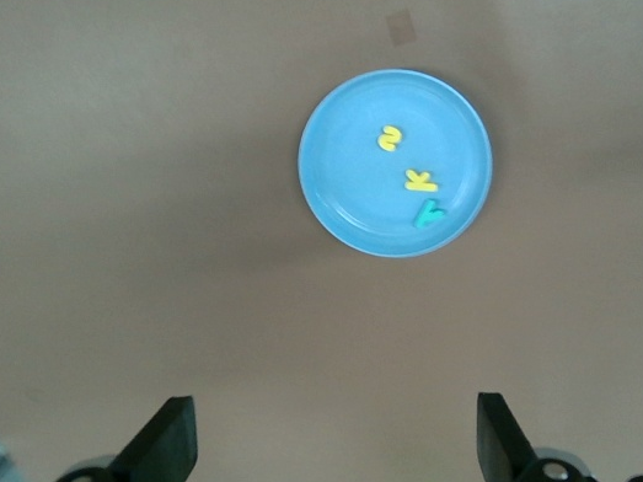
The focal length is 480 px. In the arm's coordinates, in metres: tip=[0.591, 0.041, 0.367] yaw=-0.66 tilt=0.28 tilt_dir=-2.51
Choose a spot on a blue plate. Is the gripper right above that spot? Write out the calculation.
Blue plate: at (396, 149)
Where the gripper would land: (385, 160)
Offset right in the image ≈ 0.011 m
Offset up in the image ≈ 0.011 m
Image right, in the arm's axes = (cos(yaw), sin(yaw)) = (cos(-0.66), sin(-0.66)) = (0.790, -0.613)
Image up, in the arm's axes = (-sin(yaw), cos(yaw)) = (0.613, 0.790)
Move = offset right · image right + offset up · image up = 0.011 · (0.790, -0.613) + 0.011 · (0.613, 0.790) = (0.015, 0.002) m
New position = tip + move = (0.591, 0.041) + (0.015, 0.002) = (0.606, 0.043) m
Length of the move = √(0.015² + 0.002²) = 0.015 m
Lined up (within 0.02 m)? 0.015 < 0.02, so yes
